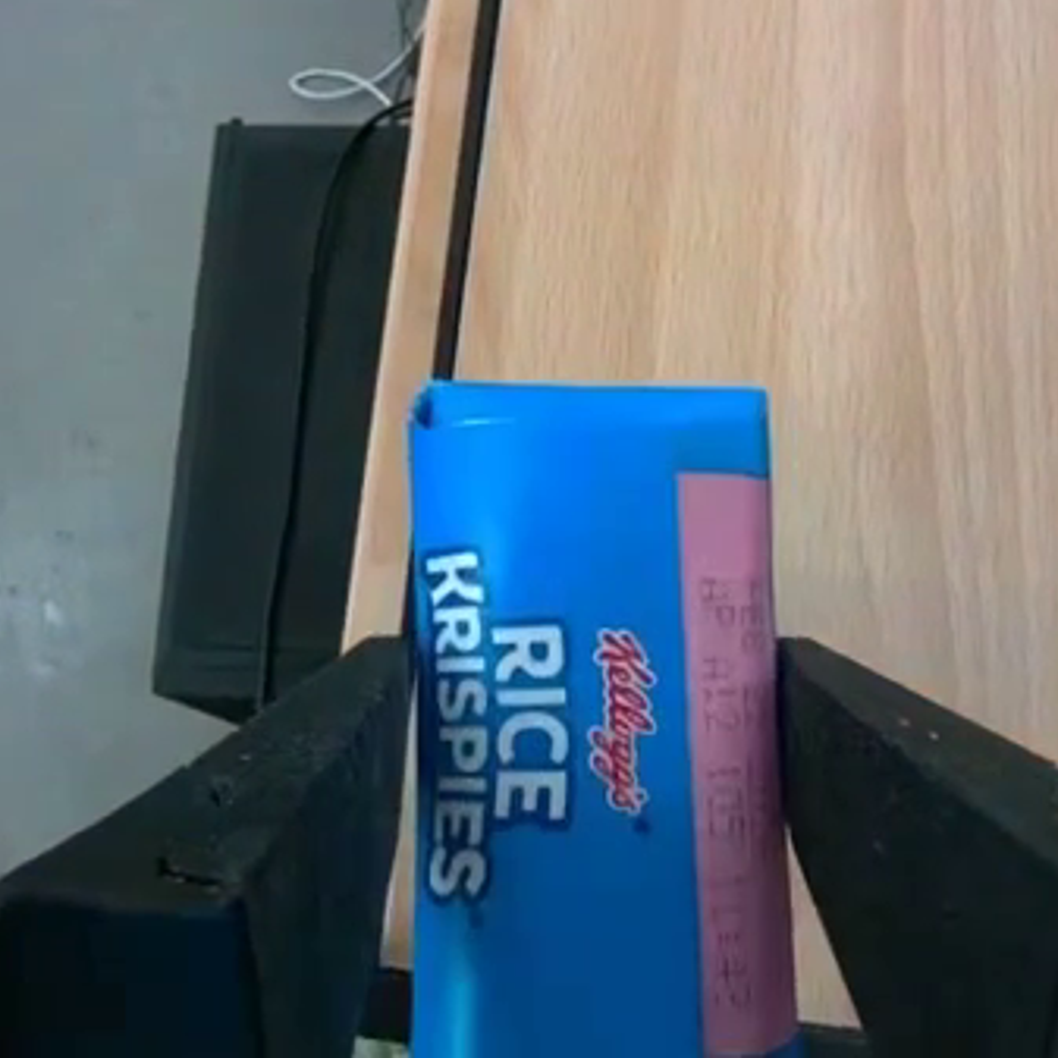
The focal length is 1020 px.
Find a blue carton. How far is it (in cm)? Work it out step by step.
Position in the image: (604, 868)
Opposite edges: (419, 721), (774, 719)
Size in pixels = sqrt((774 - 419)^2 + (721 - 719)^2) = 355 px
Real size ≈ 3.5 cm
Depth = focal length * real size / size in pixels = 1020 * 3.5 / 355 = 10.1 cm
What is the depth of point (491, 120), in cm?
25.1
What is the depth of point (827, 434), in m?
0.230
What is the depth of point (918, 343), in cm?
23.4
